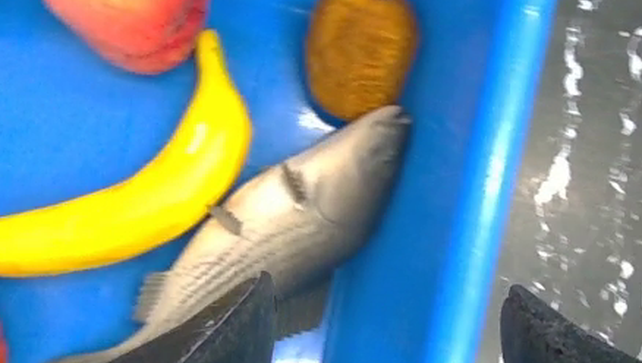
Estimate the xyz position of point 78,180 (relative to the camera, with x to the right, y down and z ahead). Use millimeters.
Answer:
(-116, 0, 322)

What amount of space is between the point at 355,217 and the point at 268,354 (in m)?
0.14

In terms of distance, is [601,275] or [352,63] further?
[601,275]

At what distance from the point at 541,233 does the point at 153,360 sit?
0.930 ft

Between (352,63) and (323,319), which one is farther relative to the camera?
(323,319)

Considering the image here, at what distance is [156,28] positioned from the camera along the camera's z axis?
270 millimetres

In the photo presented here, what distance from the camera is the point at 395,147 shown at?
11.10 inches

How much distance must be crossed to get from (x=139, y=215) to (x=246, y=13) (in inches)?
4.43

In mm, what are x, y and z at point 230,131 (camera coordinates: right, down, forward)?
(-40, -23, 296)

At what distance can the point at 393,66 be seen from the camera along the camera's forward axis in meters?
0.28

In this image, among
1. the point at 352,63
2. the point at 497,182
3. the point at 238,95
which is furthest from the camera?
the point at 238,95

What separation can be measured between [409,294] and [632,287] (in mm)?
176

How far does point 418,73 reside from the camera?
28.6 cm

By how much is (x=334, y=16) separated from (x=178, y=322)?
0.516ft

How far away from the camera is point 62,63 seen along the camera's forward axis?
0.32 meters

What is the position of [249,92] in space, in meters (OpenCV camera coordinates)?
(-0.034, -0.044, 0.325)

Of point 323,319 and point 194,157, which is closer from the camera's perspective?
point 194,157

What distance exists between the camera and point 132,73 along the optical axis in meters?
0.32

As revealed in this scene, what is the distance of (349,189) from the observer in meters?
0.28

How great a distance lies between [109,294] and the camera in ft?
1.06

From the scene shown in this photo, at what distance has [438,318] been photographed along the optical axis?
0.21 metres

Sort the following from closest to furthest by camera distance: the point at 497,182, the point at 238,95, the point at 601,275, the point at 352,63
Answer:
1. the point at 497,182
2. the point at 352,63
3. the point at 238,95
4. the point at 601,275

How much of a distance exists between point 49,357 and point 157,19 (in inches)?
6.91
